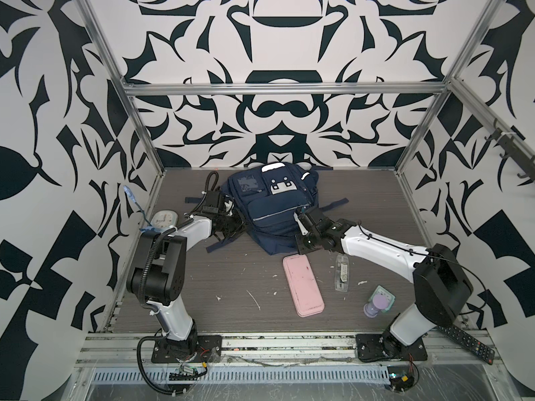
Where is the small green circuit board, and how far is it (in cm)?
(401, 378), 71.7 cm
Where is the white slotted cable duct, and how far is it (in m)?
(346, 373), 0.723 m
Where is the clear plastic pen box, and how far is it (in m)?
(341, 261), 0.928 m
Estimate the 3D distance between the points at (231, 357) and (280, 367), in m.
0.14
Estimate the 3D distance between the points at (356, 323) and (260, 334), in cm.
30.7
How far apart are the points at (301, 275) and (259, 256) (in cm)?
17.0
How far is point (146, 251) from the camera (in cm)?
50.3
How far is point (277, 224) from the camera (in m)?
0.94
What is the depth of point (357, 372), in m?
0.72
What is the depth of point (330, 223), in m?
0.70
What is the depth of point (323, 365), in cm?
73.2
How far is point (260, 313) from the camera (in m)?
0.83
